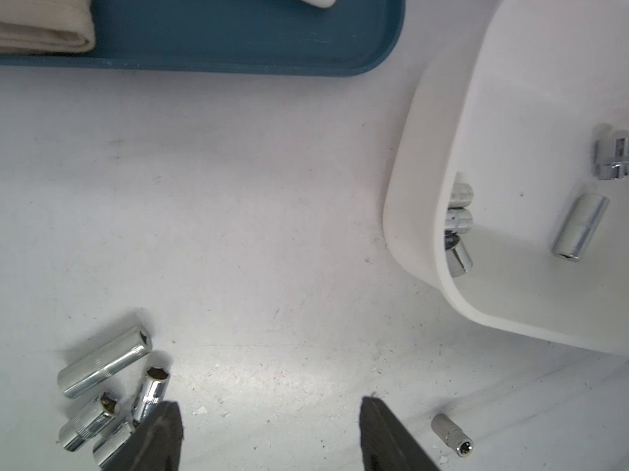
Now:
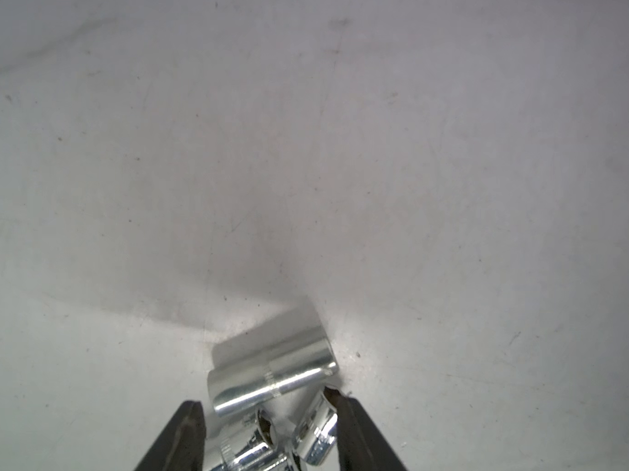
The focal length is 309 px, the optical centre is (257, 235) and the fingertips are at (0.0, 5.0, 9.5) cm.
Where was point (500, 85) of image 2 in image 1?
[221, 165]
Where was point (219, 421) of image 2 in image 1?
[78, 408]
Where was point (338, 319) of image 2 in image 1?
[153, 319]
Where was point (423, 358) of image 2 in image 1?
[219, 337]
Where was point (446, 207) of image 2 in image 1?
[208, 238]
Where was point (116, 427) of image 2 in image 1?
out of view
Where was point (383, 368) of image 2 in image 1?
[193, 348]
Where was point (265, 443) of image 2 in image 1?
[107, 413]
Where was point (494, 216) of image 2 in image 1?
[240, 239]
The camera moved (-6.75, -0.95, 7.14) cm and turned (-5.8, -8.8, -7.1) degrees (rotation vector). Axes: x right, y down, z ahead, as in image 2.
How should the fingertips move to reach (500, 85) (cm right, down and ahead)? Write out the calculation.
Same point in image 1: (221, 165)
Lens distortion: small
Corrected for the turn = (221, 165) rotated by (5.8, 8.8, 7.1) degrees = (279, 131)
Disparity in x = 279 - 500 = -221 px
Pixels from centre = 279 - 257 = 22 px
Depth = (focal length * move right - pixels from centre * move ahead) / disparity = (309 * (-6.75) - 22 * 7.14) / (-221) = (-2085.75 - 157.08) / (-221) = -2242.83 / (-221) = 10.1 cm
Right of the camera ~ 7.9 cm
Down from the camera ~ -4.7 cm
From the fingertips = (right, down, depth) - fingertips = (7.9, -4.7, 10.1) - (0.0, 5.0, 9.5) = (7.9, -9.7, 0.6) cm
Between the fingers? no
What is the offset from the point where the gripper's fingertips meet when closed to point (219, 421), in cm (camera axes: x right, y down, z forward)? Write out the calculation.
Same point in image 1: (78, 408)
Lens distortion: small
Corrected for the turn = (78, 408) rotated by (5.8, 8.8, 7.1) degrees = (127, 341)
Disparity in x = 127 - 219 = -92 px
Pixels from centre = 127 - 257 = -130 px
Depth = (focal length * move right - pixels from centre * move ahead) / disparity = (309 * (-6.75) - (-130) * 7.14) / (-92) = (-2085.75 - (-928.2)) / (-92) = -1157.55 / (-92) = 12.6 cm
Right of the camera ~ -1.6 cm
Down from the camera ~ 7.1 cm
From the fingertips = (right, down, depth) - fingertips = (-1.6, 7.1, 12.6) - (0.0, 5.0, 9.5) = (-1.6, 2.1, 3.1) cm
Between the fingers? no
